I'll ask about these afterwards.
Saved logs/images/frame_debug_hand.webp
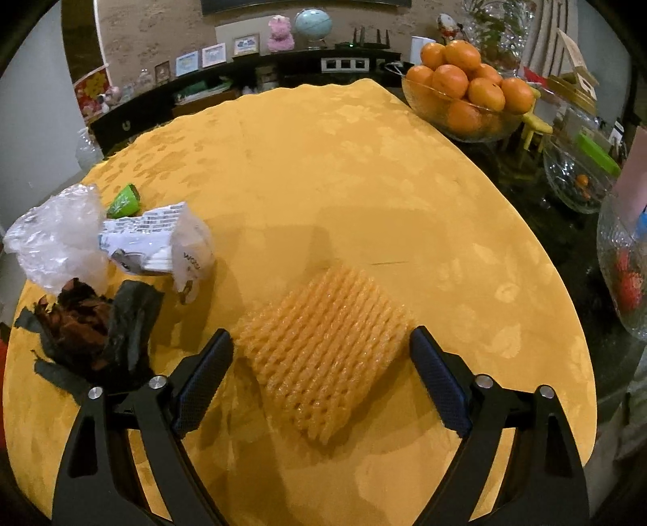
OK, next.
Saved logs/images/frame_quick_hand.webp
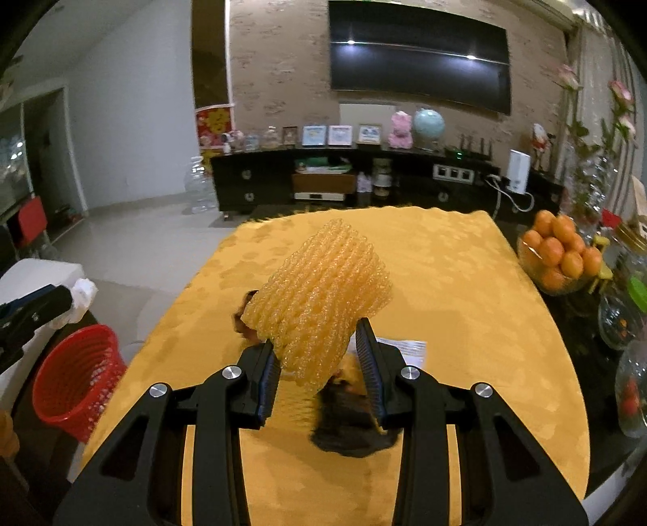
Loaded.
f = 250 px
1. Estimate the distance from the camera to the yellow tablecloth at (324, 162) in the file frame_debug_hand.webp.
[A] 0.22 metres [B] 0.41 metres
A
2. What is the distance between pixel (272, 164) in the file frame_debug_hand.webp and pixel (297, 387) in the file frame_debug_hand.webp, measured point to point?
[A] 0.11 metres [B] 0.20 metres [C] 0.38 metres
B
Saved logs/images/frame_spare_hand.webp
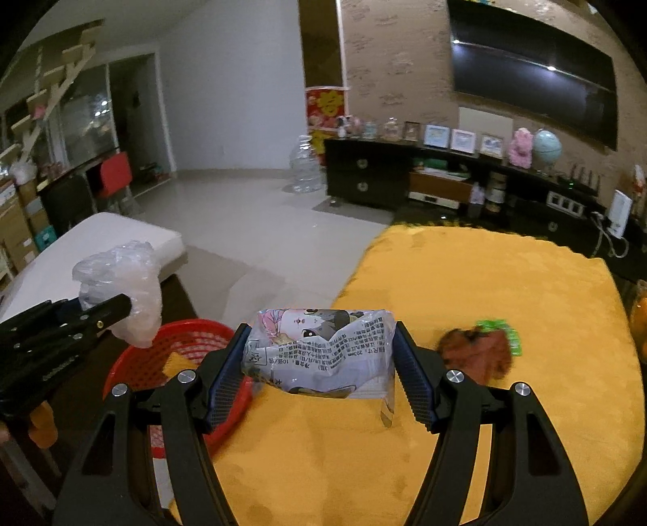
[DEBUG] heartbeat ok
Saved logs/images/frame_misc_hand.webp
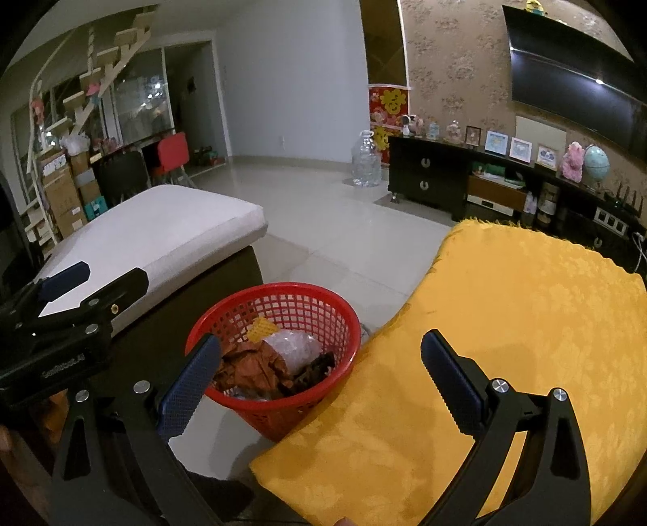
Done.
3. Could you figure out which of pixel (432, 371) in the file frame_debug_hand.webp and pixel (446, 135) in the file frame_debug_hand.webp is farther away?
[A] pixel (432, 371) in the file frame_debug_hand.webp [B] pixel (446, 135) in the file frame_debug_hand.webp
B
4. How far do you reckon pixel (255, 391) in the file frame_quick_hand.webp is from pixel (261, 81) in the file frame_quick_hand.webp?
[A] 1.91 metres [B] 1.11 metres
A
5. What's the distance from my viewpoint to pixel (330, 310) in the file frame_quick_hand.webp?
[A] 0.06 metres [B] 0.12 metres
B
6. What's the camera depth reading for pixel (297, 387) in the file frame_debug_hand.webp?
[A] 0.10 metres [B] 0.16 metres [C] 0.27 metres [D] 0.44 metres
A
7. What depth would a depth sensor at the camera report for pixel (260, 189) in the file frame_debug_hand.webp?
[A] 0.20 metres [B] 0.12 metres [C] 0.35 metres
A
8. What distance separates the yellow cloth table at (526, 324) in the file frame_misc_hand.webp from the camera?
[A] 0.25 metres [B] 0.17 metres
A
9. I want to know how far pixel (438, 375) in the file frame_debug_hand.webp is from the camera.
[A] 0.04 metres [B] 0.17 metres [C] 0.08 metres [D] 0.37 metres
C
